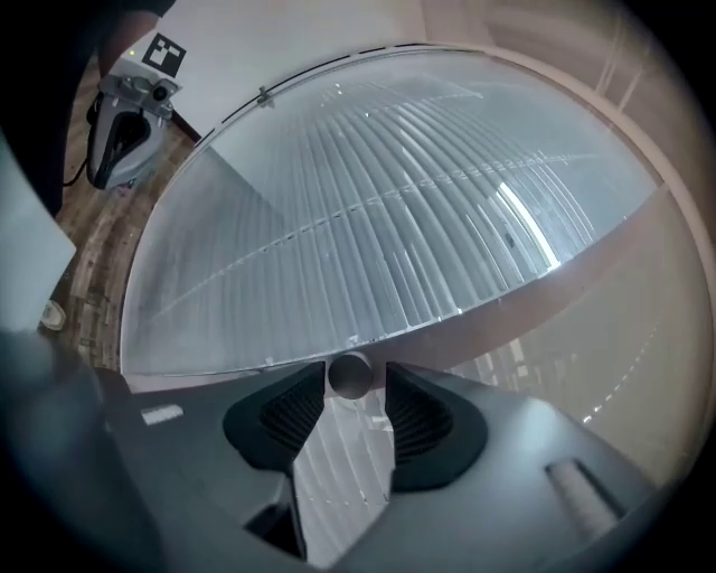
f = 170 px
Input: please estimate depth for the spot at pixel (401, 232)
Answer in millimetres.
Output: 167
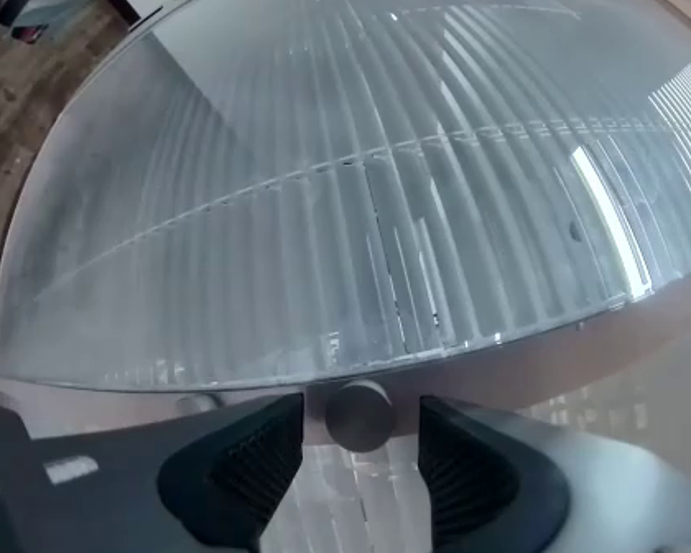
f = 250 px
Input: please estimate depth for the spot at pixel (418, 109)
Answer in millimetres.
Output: 179
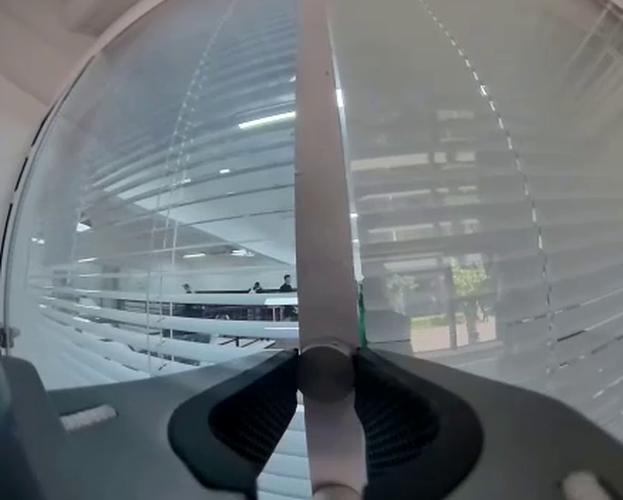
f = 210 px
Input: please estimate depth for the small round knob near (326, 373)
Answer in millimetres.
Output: 100
